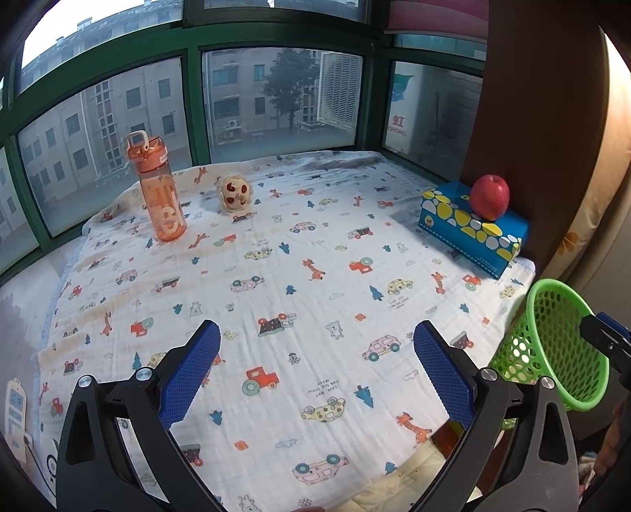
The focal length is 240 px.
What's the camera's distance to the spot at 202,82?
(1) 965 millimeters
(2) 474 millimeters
(2)
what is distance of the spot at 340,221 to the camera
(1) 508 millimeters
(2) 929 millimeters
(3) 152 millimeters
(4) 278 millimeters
(1)
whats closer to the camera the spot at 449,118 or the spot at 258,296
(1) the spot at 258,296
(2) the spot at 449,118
(1)
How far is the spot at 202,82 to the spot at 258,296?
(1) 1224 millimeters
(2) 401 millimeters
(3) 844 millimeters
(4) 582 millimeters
(4)
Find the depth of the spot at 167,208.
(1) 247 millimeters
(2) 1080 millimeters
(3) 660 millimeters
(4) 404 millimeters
(4)
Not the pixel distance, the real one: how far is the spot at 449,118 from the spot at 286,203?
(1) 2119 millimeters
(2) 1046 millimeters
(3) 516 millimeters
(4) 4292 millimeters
(2)
